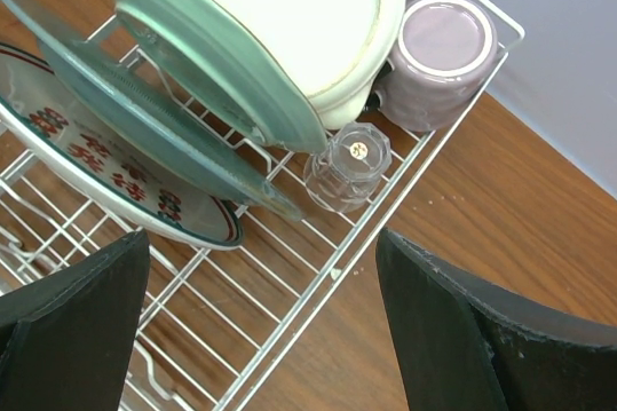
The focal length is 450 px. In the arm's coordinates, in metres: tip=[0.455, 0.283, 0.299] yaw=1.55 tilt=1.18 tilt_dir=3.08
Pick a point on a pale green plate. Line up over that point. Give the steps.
Pale green plate: pixel (186, 33)
Going straight down, the gripper lands at: (233, 294)
Gap right in the image ≈ -0.034 m
Gap up in the image ≈ 0.116 m
Image right, in the arm's axes = (cos(yaw), sin(yaw)) = (cos(1.55), sin(1.55)) = (0.021, 1.000)
Image up, in the arm's axes = (-sin(yaw), cos(yaw)) = (-1.000, 0.021)
Move = gap right * image right + gap up * image up = -0.034 * (0.021, 1.000) + 0.116 * (-1.000, 0.021) = (-0.117, -0.032) m
New position = tip + move = (0.455, 0.283) + (-0.117, -0.032) = (0.338, 0.251) m
Length of the move = sqrt((-0.117)^2 + (-0.032)^2) = 0.121 m
Lined up already (within 0.02 m)? 0.121 >= 0.02, so no
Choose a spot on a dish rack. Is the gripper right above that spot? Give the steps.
Dish rack: pixel (224, 314)
Going straight down, the gripper lands at: (233, 294)
Gap right in the image ≈ -0.007 m
Gap up in the image ≈ -0.017 m
Image right, in the arm's axes = (cos(yaw), sin(yaw)) = (cos(1.55), sin(1.55)) = (0.021, 1.000)
Image up, in the arm's axes = (-sin(yaw), cos(yaw)) = (-1.000, 0.021)
Move = gap right * image right + gap up * image up = -0.007 * (0.021, 1.000) + (-0.017) * (-1.000, 0.021) = (0.017, -0.007) m
New position = tip + move = (0.455, 0.283) + (0.017, -0.007) = (0.472, 0.276) m
Length of the move = sqrt(0.017^2 + (-0.007)^2) = 0.018 m
Lined up (within 0.02 m)? 0.018 < 0.02, so yes
